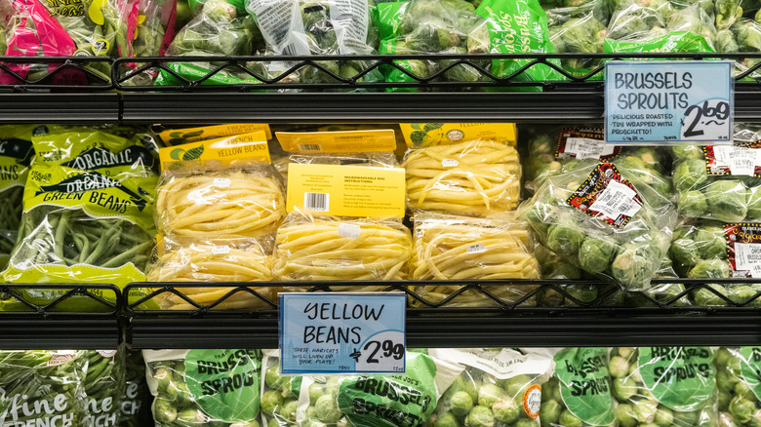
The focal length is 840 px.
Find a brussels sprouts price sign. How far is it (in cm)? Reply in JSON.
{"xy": [668, 101], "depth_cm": 91.6}
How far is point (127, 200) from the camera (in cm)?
108.8
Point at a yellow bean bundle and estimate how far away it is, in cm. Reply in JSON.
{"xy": [341, 250], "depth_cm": 97.8}
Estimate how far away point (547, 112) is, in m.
0.934
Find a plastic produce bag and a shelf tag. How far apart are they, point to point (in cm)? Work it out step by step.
Plastic produce bag: pixel (604, 222), depth ≈ 96.6 cm
Shelf tag: pixel (342, 332), depth ≈ 92.3 cm
Difference in the image plane ≈ 32.3 cm
Depth difference = 96.6 - 92.3 = 4.3 cm
Distance = sqrt(difference in the image plane^2 + depth difference^2) = sqrt(32.3^2 + 4.3^2) = 32.6 cm
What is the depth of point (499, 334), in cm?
95.0
